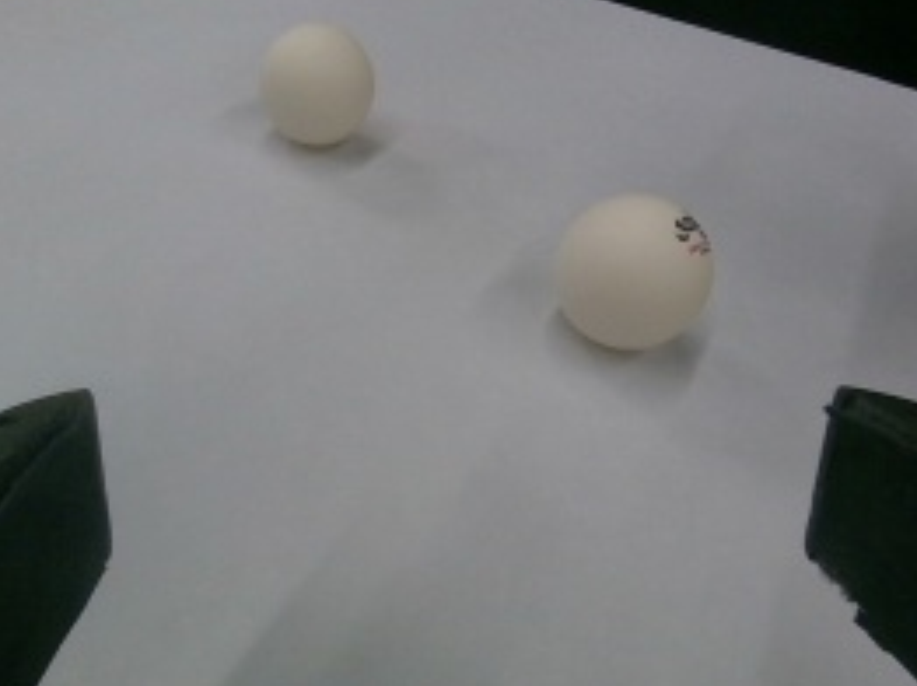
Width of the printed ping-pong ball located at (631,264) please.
36mm.
